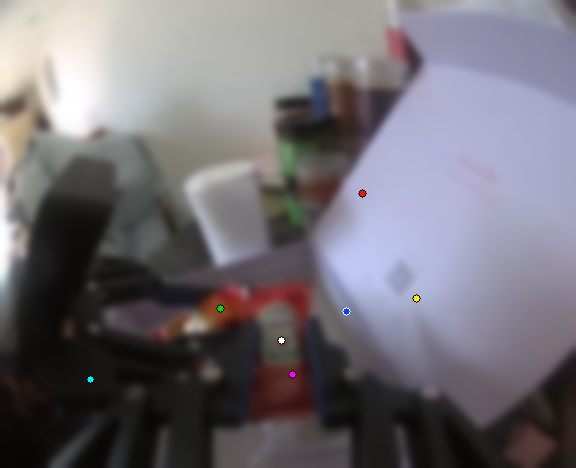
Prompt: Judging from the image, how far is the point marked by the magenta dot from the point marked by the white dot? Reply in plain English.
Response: The 3D distance between the point marked by the magenta dot and the point marked by the white dot comes to 0.7 inches.

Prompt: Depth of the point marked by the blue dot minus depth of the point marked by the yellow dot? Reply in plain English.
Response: The depth of the point marked by the blue dot exceeds that of the point marked by the yellow dot by 2.2 inches.

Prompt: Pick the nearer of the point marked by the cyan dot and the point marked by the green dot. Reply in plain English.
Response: In the comparison between the point marked by the cyan dot and the point marked by the green dot, the closer to the camera is the point marked by the cyan dot.

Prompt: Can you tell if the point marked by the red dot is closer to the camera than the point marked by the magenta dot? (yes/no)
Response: no

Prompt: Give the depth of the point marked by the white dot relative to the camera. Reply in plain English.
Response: Measured from the camera, the point marked by the white dot is 4.3 inches away.

